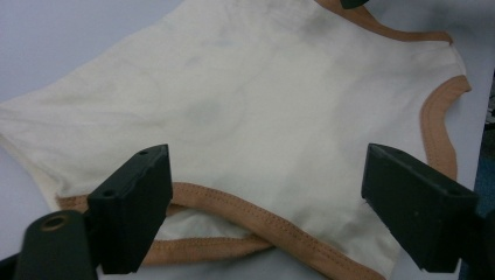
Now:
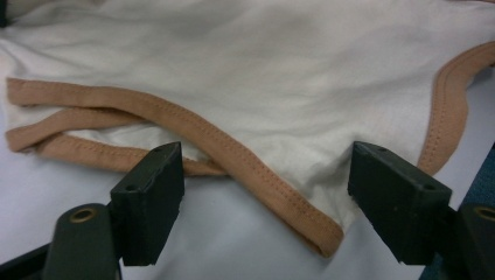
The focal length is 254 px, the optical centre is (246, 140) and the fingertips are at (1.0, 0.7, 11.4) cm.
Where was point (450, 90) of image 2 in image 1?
[435, 126]
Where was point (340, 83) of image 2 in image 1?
[343, 138]
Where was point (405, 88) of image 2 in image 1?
[398, 130]
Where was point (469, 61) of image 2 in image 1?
[441, 97]
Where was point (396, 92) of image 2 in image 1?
[392, 136]
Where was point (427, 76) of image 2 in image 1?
[412, 117]
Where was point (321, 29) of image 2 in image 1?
[313, 89]
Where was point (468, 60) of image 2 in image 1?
[440, 96]
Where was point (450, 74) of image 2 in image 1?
[429, 112]
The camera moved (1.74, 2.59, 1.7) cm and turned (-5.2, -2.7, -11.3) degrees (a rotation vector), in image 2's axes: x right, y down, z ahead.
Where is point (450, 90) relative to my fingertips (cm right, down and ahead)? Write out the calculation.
Match in image 1: (435, 126)
Lens distortion: small
Corrected for the turn = (435, 126) rotated by (5.2, 2.7, 11.3) degrees = (456, 142)
Disparity in y = 142 - 90 = 52 px
Pixels from centre = 142 - 140 = 2 px
Depth = (focal length × move down - pixels from centre × move ahead) / disparity = (254 × 2.59 - 2 × 1.7) / 52 = (657.86 - 3.4) / 52 = 654.46 / 52 = 12.6 cm
Right of the camera = (x - centre x) × depth / focal length = (450 - 246) × 12.6 / 254 = 10.1 cm
Down from the camera = (y - centre y) × depth / focal length = (90 - 140) × 12.6 / 254 = -2.5 cm
From the fingertips = (right, down, depth) - fingertips = (10.1, -2.5, 12.6) - (1.0, 0.7, 11.4) = (9.1, -3.2, 1.2) cm
If I closed now, would that point be between the fingertips? no
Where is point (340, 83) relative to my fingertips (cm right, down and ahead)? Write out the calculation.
Match in image 1: (343, 138)
Lens distortion: small
Corrected for the turn = (343, 138) rotated by (5.2, 2.7, 11.3) degrees = (358, 135)
Disparity in y = 135 - 83 = 52 px
Pixels from centre = 135 - 140 = -5 px
Depth = (focal length × move down - pixels from centre × move ahead) / disparity = (254 × 2.59 - (-5) × 1.7) / 52 = (657.86 - (-8.5)) / 52 = 666.36 / 52 = 12.8 cm
Right of the camera = (x - centre x) × depth / focal length = (340 - 246) × 12.8 / 254 = 4.7 cm
Down from the camera = (y - centre y) × depth / focal length = (83 - 140) × 12.8 / 254 = -2.9 cm
From the fingertips = (right, down, depth) - fingertips = (4.7, -2.9, 12.8) - (1.0, 0.7, 11.4) = (3.7, -3.6, 1.4) cm
If I closed now, would that point be between the fingertips? no
